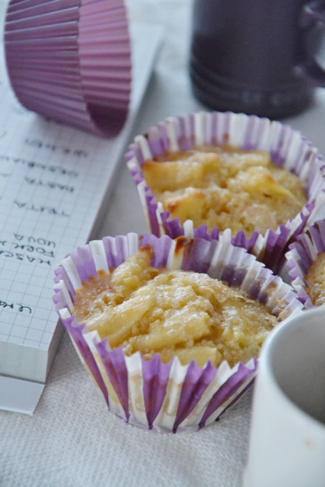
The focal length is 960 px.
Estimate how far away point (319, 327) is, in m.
0.23
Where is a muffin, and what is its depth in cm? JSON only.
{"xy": [154, 305], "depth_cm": 27.1}
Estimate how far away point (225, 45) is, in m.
0.35
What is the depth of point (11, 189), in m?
0.33
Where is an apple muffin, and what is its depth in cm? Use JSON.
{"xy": [172, 314], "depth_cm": 26.8}
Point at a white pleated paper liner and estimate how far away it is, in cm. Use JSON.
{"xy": [156, 378], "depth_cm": 25.8}
